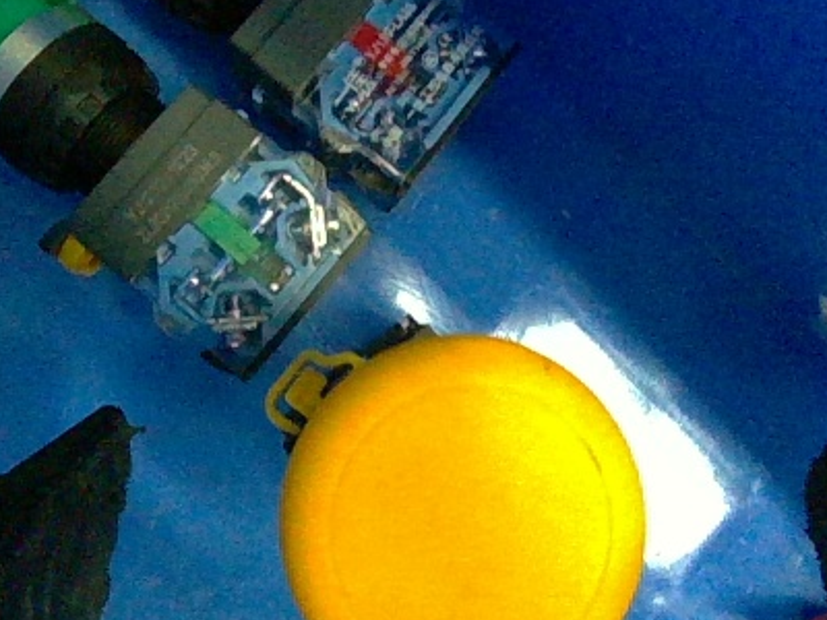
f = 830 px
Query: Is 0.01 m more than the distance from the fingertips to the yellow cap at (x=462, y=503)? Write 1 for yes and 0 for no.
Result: 0
